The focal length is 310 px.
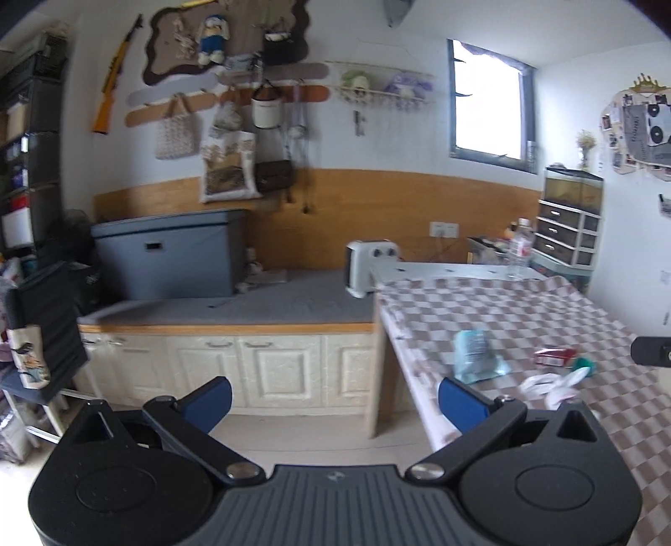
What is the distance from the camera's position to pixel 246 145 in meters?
1.385

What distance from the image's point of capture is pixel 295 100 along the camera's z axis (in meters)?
1.370

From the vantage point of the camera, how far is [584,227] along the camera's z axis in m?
1.149

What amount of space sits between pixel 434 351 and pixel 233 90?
159.6 cm

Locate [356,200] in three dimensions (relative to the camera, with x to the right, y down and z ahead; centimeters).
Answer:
(11.1, -57.1, 162.3)

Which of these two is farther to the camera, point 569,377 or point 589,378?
point 589,378

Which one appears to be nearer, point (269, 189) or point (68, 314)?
point (68, 314)

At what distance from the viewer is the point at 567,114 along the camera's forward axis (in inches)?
47.42

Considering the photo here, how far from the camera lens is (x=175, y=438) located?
0.234 feet

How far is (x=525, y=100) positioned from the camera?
1470mm

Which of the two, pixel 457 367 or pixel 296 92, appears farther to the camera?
pixel 296 92

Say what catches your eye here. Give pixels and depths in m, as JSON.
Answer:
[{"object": "brown-and-white checked cloth", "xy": [545, 311], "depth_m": 0.743}]

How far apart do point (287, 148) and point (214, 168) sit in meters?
0.395

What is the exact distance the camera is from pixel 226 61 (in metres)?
1.217

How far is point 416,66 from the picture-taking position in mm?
1340

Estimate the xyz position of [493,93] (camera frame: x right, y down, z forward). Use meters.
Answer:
(1.018, -1.370, 1.475)

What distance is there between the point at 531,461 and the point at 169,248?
148.6cm

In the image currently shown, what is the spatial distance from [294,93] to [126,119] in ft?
3.398
